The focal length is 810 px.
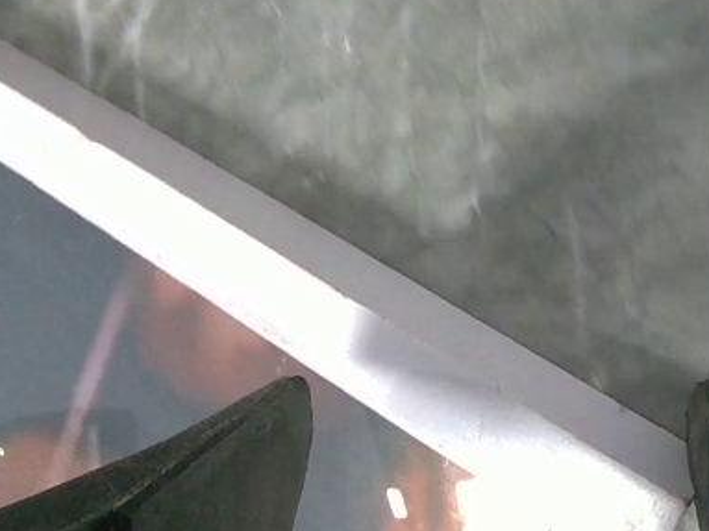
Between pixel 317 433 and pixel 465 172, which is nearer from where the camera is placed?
pixel 465 172

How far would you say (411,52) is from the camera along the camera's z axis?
0.552 feet

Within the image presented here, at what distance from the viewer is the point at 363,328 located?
0.170 meters

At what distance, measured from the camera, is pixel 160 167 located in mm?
203

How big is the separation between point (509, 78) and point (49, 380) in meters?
0.183

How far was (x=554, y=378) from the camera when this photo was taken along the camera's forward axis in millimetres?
157

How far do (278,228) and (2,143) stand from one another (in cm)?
8.3

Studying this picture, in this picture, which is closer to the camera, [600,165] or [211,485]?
[211,485]

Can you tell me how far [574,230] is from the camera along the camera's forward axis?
15.2 centimetres

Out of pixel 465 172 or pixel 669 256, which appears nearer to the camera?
pixel 669 256

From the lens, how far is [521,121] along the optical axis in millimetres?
155

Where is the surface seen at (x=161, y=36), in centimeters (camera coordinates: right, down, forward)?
(-4.5, -5.6, 21.2)

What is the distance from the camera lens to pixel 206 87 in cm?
20.6

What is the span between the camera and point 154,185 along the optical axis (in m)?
0.198

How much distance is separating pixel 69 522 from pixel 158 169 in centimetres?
12.5

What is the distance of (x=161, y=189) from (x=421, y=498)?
0.304 feet

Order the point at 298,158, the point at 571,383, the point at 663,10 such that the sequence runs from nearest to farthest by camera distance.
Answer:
the point at 663,10 → the point at 571,383 → the point at 298,158

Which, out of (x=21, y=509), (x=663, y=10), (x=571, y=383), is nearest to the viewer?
(x=21, y=509)

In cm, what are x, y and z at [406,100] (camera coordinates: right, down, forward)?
(1.1, -3.4, 17.1)

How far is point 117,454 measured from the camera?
25.7cm

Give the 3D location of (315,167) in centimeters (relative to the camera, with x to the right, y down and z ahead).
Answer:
(-0.8, -2.2, 19.0)

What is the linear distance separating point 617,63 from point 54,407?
20.7cm

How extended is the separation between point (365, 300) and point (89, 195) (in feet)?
0.261
